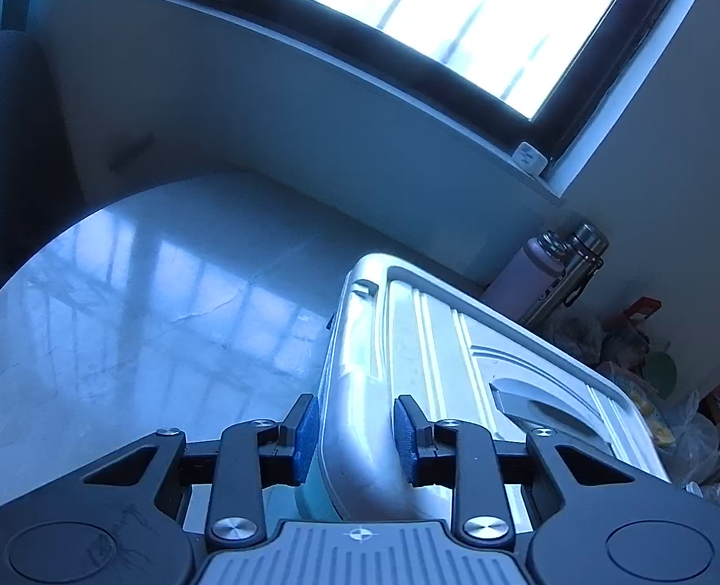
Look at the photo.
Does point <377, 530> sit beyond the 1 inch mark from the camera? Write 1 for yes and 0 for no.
1
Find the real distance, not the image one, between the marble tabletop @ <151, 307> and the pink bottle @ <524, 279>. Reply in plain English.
That's roughly 22.3 inches.
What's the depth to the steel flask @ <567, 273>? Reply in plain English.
It's 28.2 inches away.
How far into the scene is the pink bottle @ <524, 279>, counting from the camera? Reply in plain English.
26.8 inches, roughly.
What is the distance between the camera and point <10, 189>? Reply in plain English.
Its depth is about 22.8 inches.
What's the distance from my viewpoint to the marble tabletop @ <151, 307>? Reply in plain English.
The camera is 16.6 inches from the marble tabletop @ <151, 307>.
